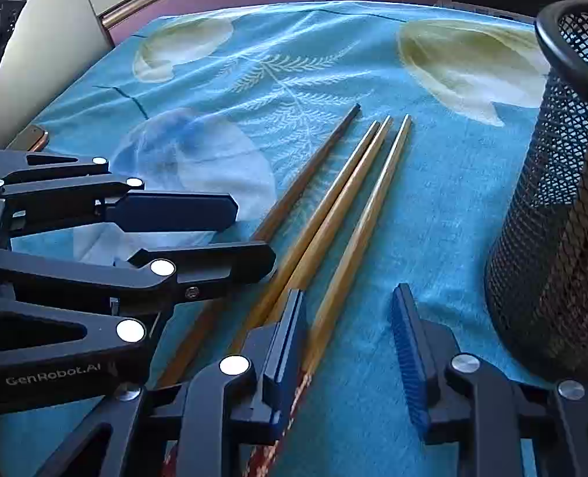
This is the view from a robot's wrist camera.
<question>Straight-line distance, the spot at (329,451) to the spot at (242,409)? Use mm. Roughly is fine. Answer in JSON.</question>
<answer>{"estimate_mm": 49}</answer>
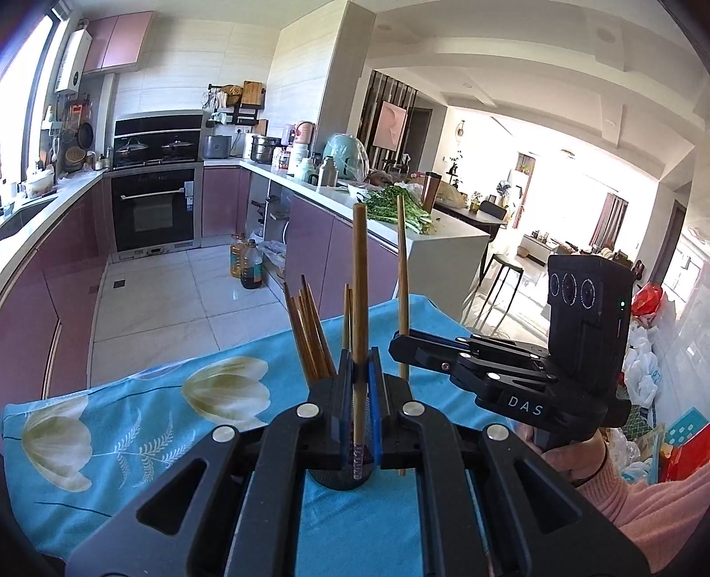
<question>Straight-line distance, the spot at (185,216) to the spot at (299,175)? Use mm. Roughly is fine. Answer in JSON.</question>
<answer>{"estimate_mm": 1213}</answer>
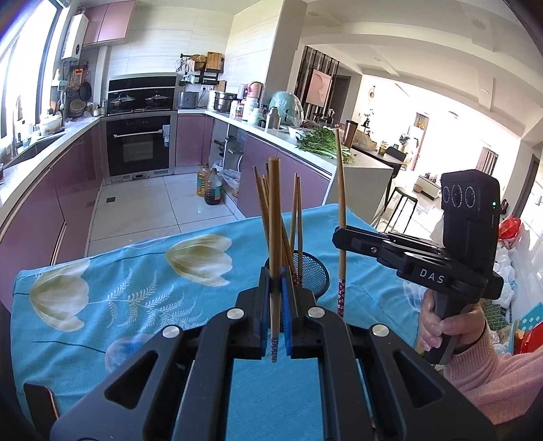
<question>Straight-line distance, the spot at (124,272) to the spot at (384,136)? Use mm. Roughly is fine. Answer in JSON.</question>
<answer>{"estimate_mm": 5680}</answer>
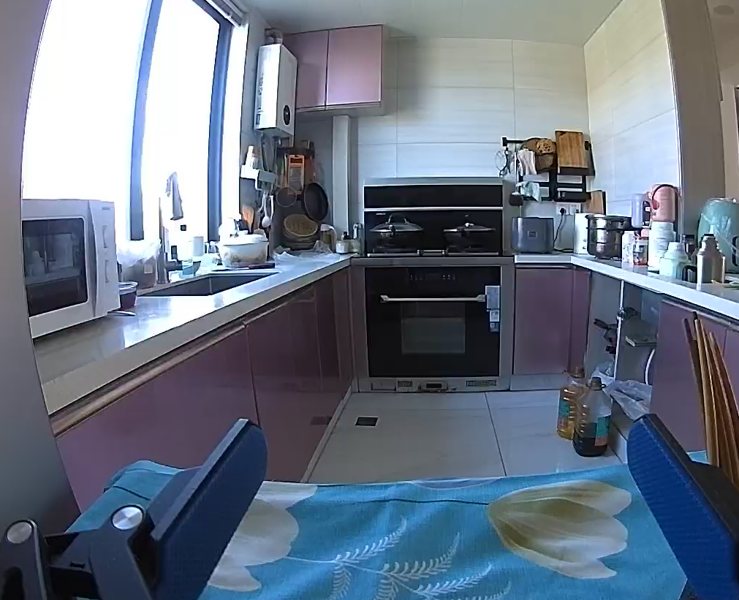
<question>Straight-line distance, the spot at (462,315) to the spot at (202,189)? Use mm. Roughly is fine. Answer in JSON.</question>
<answer>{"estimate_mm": 1597}</answer>
